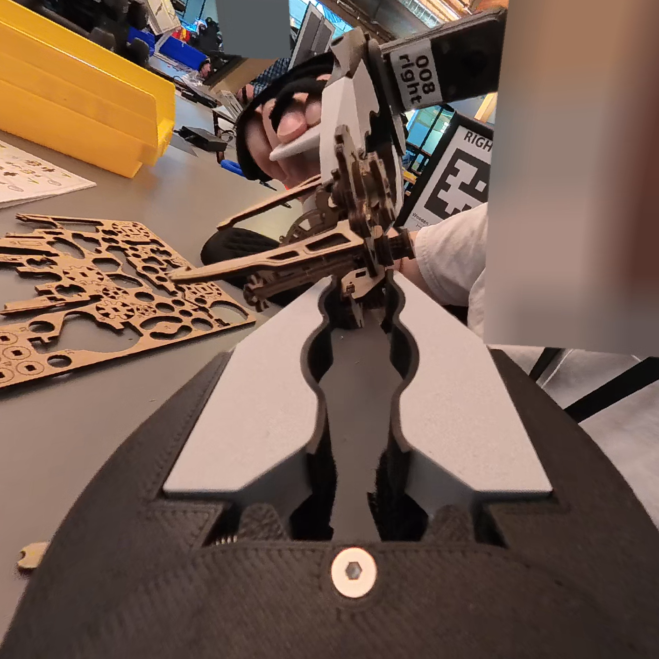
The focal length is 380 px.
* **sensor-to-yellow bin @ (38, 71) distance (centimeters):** 39
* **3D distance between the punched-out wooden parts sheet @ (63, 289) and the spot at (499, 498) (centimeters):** 29
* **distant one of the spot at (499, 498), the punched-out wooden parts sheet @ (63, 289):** punched-out wooden parts sheet @ (63, 289)
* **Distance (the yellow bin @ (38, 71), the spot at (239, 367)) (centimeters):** 48
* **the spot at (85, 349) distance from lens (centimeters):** 23
